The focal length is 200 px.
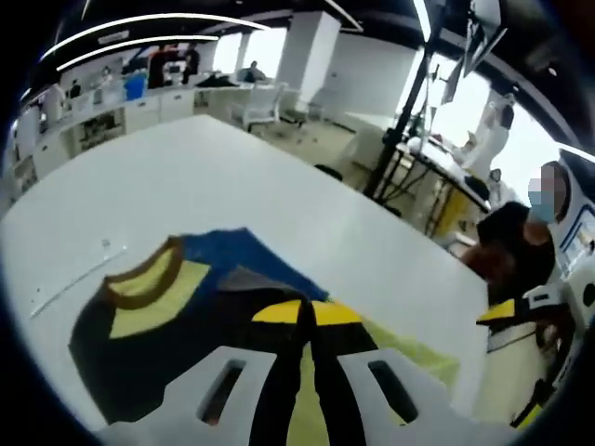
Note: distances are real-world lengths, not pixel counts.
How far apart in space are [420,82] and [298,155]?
2.16 m

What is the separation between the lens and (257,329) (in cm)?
7.7

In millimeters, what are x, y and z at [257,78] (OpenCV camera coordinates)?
(-978, -2892, 3197)

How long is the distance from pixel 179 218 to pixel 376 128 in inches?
69.01

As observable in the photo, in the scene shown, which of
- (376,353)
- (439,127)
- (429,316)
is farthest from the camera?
(439,127)

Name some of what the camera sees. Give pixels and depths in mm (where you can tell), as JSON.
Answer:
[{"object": "brown collar", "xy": [139, 279], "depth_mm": 168}, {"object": "flat white strip", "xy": [71, 283]}]

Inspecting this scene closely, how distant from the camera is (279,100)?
2.05 m

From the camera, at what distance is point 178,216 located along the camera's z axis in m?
0.26

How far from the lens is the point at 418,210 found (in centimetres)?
206.4

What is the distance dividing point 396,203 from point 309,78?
3059 mm

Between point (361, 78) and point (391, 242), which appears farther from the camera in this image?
point (361, 78)

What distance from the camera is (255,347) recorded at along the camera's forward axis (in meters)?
0.06

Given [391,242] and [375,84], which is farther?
[375,84]

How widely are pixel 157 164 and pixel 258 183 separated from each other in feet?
0.85

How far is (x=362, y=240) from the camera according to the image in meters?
0.32

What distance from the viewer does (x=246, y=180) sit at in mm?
376

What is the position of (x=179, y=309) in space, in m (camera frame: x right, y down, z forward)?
(-0.133, 0.095, 0.163)

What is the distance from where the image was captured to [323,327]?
0.08m
